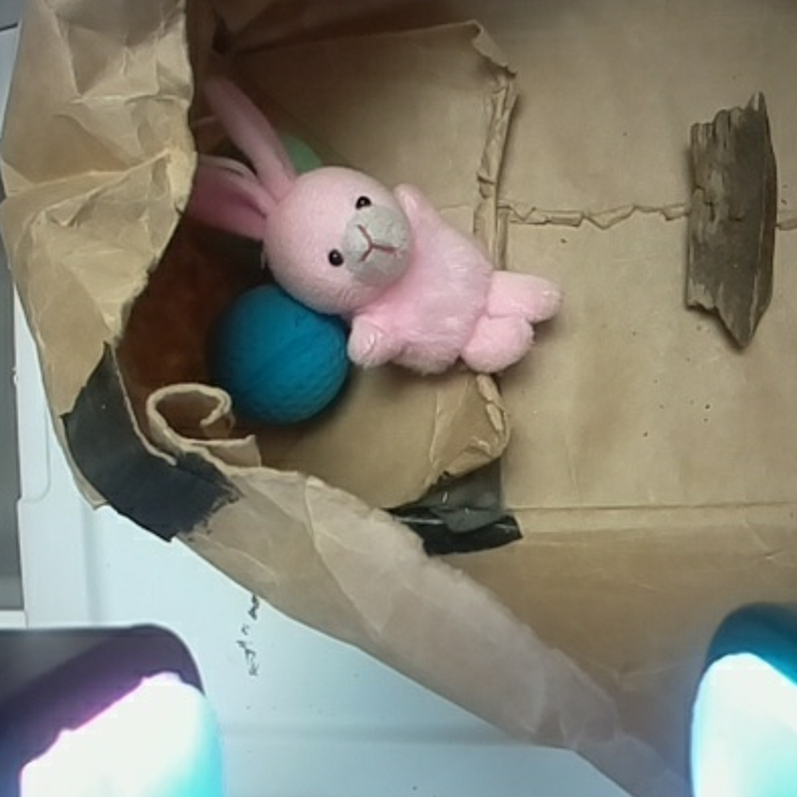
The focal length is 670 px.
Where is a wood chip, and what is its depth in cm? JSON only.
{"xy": [735, 215], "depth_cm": 18.9}
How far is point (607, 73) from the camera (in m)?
0.206
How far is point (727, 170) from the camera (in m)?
0.190
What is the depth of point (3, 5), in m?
0.236
